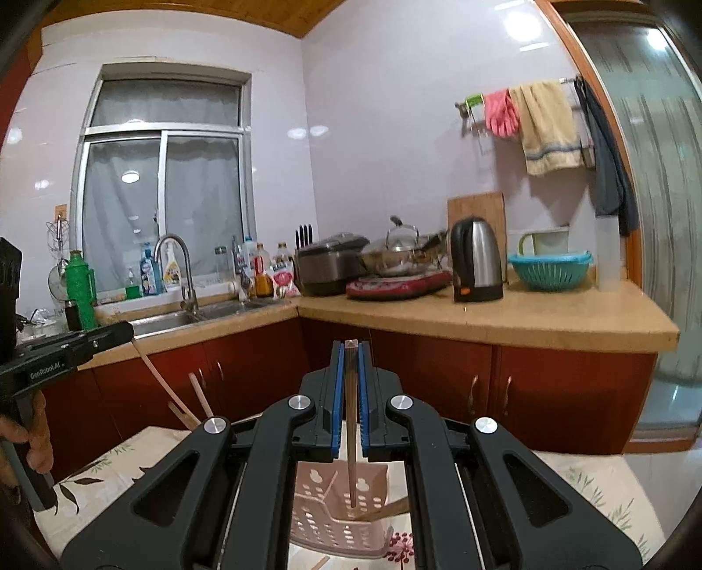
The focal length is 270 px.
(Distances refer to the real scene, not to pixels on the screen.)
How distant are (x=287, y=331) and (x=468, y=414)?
2.254 feet

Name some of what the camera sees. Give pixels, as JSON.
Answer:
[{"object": "basket", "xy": [333, 521]}]

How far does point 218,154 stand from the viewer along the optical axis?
146.5 cm

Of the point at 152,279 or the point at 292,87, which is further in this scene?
the point at 292,87

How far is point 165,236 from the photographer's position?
3.098 feet

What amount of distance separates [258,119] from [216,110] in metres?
0.351

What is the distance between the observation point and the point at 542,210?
79.5 cm

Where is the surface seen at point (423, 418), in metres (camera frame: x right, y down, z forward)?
(0.021, 0.040, 0.071)

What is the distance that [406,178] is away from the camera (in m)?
1.212

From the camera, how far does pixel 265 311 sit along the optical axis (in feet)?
3.068

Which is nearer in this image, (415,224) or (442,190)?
(442,190)

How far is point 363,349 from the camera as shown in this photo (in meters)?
0.115

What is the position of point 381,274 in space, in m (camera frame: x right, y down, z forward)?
(0.102, -0.031, 0.945)

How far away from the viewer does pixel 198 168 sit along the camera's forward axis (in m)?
1.383

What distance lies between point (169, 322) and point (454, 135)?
140.9 centimetres

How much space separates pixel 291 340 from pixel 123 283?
1.003 metres

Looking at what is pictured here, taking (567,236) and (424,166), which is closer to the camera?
(567,236)

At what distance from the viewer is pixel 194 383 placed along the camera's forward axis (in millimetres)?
259
